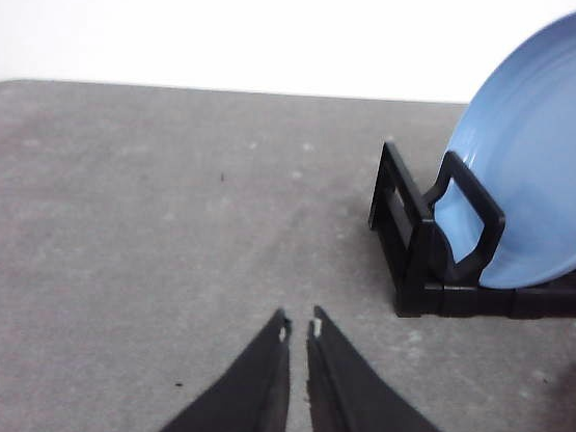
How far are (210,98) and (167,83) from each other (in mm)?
81

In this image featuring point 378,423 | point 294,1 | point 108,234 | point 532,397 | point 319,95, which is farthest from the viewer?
point 319,95

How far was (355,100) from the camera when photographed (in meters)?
0.723

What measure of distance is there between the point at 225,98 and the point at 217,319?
451 mm

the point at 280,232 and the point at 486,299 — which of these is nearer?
the point at 486,299

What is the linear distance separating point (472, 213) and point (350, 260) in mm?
102

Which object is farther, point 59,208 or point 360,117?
point 360,117

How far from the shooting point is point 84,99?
2.132 ft

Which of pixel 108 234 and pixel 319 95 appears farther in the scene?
pixel 319 95

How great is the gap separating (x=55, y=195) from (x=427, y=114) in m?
0.501

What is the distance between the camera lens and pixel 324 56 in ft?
2.286

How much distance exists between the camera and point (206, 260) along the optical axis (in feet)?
1.208

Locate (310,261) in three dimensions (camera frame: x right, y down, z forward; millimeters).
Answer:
(18, 36, 375)

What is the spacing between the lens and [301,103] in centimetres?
69.7

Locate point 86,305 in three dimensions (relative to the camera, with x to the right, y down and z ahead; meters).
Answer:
(-0.134, 0.060, 0.320)

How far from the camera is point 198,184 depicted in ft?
1.544

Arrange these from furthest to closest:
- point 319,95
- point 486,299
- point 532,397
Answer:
point 319,95, point 486,299, point 532,397

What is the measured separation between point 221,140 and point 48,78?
0.338 metres

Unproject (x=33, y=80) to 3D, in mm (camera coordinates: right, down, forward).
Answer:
(-374, -200, 706)

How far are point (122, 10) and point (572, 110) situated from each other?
0.584 meters

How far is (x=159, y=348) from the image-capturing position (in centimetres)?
29.2

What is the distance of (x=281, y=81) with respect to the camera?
71.7cm

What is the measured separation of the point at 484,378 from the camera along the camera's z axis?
286mm
